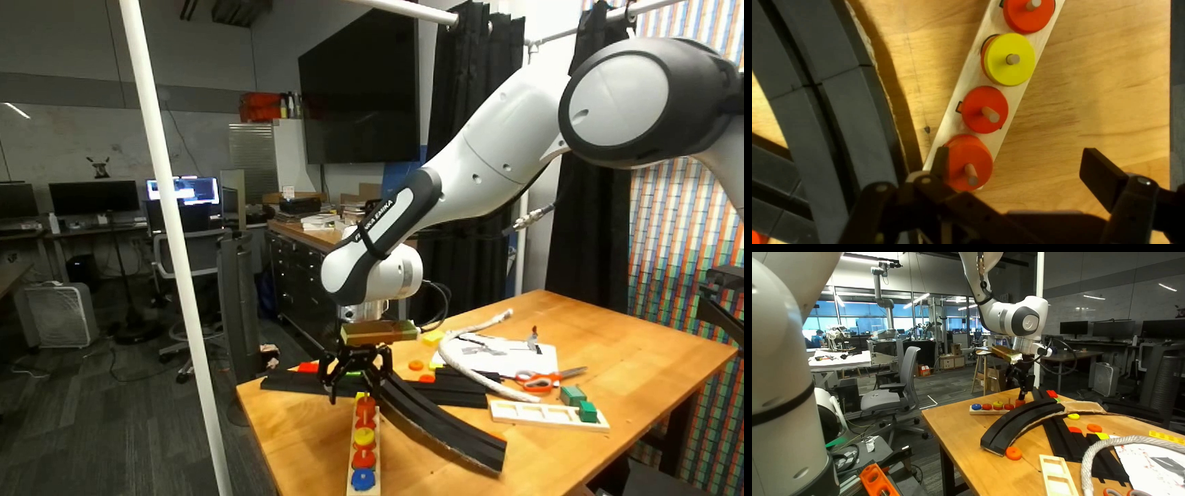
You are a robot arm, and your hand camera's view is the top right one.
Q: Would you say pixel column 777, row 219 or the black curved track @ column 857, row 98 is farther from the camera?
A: Pixel column 777, row 219 lies farther out.
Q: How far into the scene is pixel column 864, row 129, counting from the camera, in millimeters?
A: Close to 155 mm.
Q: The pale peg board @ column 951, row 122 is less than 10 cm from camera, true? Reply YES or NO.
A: NO
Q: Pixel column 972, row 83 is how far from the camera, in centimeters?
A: Close to 19.4 cm.
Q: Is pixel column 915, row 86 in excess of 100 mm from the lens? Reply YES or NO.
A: YES
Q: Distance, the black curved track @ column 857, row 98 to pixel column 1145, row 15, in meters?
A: Looks like 0.245 m.
